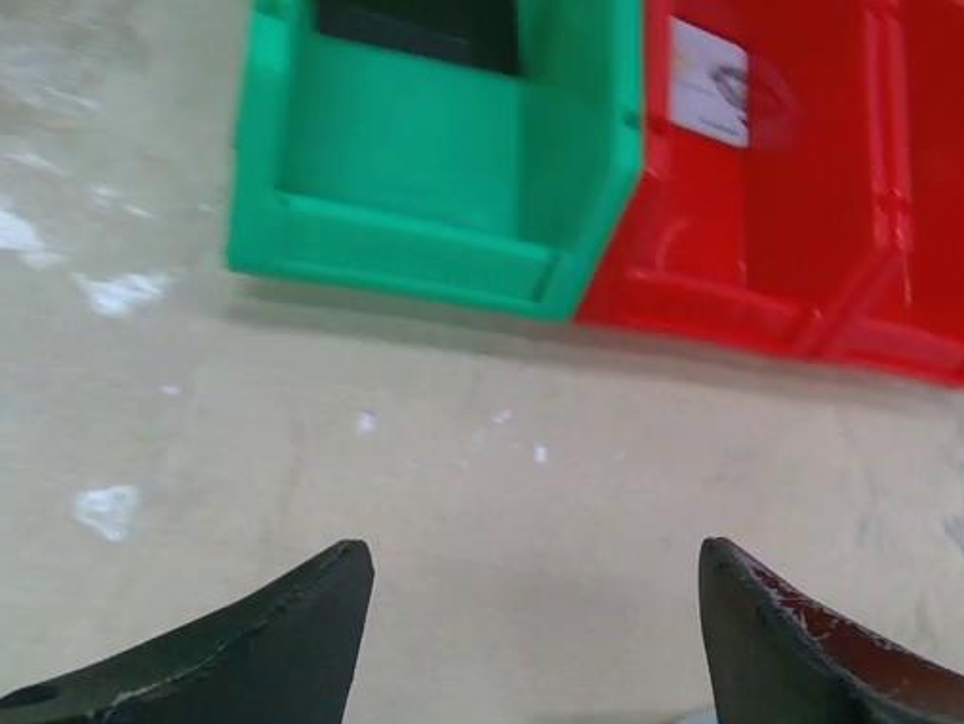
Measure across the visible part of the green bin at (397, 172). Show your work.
Real span ≈ 12.0 cm
Edge pixels: (239, 118), (640, 147)
Span in the image = √((640 - 239)² + (147 - 118)²) = 402 px
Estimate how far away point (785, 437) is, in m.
0.367
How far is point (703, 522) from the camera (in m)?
0.337
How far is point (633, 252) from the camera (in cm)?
26.9
